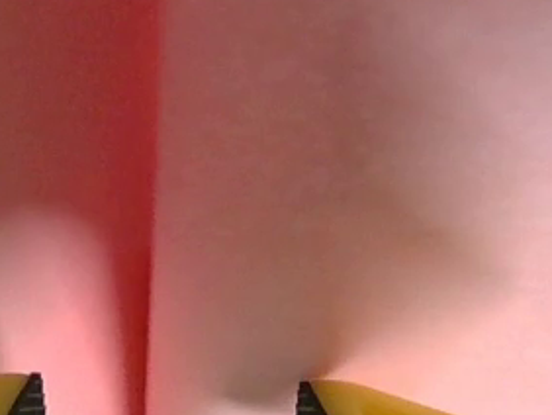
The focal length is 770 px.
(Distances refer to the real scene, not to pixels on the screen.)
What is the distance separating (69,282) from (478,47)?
55 millimetres

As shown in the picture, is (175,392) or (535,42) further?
(175,392)

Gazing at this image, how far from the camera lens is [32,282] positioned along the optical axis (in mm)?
92

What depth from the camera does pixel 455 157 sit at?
0.266 feet

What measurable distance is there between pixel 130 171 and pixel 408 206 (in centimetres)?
3.0

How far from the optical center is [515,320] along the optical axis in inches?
3.93

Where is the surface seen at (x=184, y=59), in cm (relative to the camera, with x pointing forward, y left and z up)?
(7.1, 0.8, 1.4)

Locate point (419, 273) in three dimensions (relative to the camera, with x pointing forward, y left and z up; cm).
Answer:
(9.1, -1.6, -0.7)

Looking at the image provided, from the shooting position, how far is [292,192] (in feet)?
0.269

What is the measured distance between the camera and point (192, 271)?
8.9 centimetres

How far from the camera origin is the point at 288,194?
8.2 cm

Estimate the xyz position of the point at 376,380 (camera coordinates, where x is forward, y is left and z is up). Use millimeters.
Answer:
(106, -13, -22)

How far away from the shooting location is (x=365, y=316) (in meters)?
0.096

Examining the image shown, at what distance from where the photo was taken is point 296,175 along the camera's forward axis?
0.264ft

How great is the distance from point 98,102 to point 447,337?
0.052 meters

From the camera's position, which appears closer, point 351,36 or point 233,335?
point 351,36

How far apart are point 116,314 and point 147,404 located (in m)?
0.016

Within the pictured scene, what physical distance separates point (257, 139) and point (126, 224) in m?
0.022

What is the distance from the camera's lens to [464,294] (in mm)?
95

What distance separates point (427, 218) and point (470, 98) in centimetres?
1.5

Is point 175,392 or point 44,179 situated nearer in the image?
point 44,179
